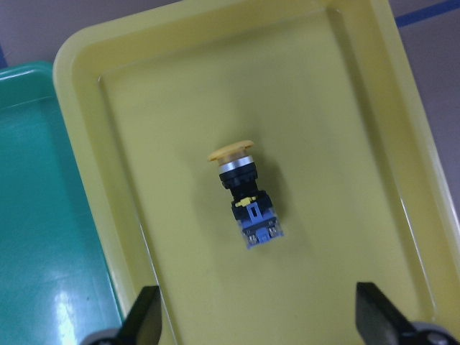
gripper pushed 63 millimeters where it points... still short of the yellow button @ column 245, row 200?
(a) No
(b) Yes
b

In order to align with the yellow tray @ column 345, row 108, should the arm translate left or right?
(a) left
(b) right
b

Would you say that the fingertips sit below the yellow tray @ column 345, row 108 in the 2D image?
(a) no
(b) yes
b

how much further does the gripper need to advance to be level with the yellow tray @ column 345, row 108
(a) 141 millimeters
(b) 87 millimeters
a

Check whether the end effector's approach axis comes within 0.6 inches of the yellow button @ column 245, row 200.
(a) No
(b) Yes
a

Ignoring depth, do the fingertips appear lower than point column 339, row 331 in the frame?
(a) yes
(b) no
b

